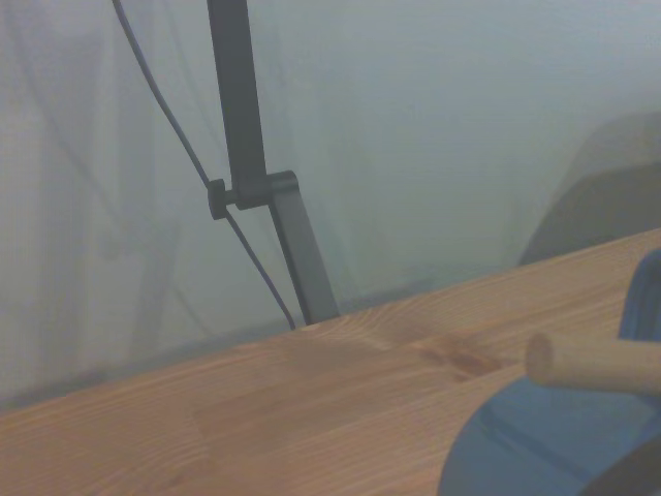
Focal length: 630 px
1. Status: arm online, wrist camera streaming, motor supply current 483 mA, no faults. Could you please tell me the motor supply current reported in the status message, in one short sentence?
The motor supply current is 483 mA.
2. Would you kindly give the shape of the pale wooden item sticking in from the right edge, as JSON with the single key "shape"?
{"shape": "cylinder"}
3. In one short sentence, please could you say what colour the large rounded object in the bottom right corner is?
The rounded object is blue.
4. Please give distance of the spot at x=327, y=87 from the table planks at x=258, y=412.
416 mm.
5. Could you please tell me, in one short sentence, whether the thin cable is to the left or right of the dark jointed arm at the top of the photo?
The cable is to the left of the arm.
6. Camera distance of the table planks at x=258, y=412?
383 mm.
